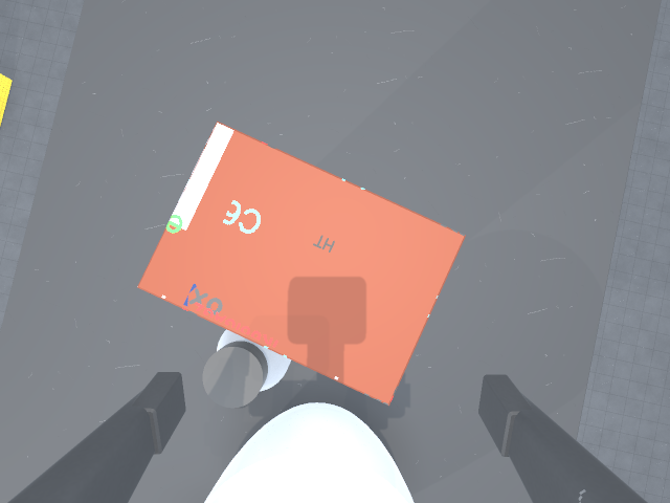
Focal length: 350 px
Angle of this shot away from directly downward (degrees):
2
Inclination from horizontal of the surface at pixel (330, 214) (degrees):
0
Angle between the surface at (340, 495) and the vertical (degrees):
90
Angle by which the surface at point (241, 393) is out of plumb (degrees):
90
